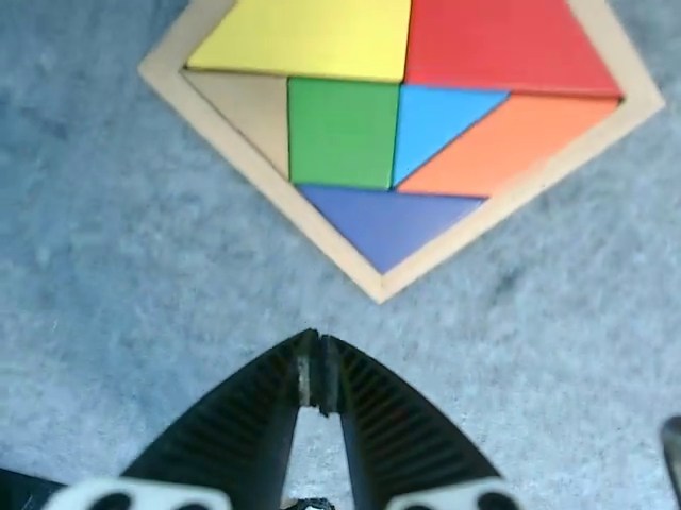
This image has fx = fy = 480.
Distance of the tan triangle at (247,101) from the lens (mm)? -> 158 millimeters.
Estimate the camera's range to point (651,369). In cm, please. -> 21.4 centimeters.
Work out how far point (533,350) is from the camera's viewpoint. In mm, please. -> 212 millimeters.
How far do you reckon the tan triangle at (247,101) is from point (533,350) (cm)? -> 15.6 centimeters.
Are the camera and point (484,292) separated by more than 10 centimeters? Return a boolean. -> True
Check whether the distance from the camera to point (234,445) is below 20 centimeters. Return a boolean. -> True
